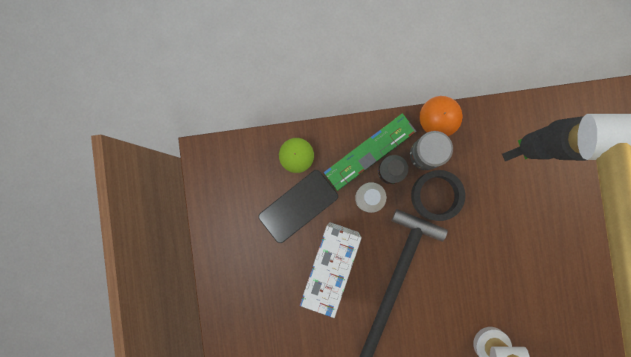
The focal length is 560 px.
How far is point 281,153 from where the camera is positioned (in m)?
1.115

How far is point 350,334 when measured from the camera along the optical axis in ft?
3.755

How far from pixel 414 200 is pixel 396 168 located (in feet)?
0.344

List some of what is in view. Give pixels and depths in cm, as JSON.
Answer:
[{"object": "bottle", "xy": [370, 197], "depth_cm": 101.8}, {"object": "can", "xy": [431, 150], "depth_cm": 103.3}, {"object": "hammer", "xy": [399, 273], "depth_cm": 112.0}]

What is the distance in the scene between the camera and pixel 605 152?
0.616 m

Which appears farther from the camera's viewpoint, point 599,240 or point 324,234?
point 599,240

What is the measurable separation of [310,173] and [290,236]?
135 mm

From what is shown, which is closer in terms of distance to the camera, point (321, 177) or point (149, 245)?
point (321, 177)

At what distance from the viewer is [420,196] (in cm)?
115.1

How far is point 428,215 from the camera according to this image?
43.34 inches

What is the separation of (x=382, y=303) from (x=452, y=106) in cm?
41.3

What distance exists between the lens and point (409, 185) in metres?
1.153

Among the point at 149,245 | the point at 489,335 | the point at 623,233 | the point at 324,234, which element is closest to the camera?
the point at 623,233

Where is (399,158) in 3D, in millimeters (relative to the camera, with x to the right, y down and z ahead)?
(161, -39, 1069)

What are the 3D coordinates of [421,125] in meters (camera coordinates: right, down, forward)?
(0.213, -0.107, 1.125)

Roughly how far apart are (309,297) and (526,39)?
53.78 inches

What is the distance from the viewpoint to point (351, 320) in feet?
3.759

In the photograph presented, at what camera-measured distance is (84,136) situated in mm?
1949
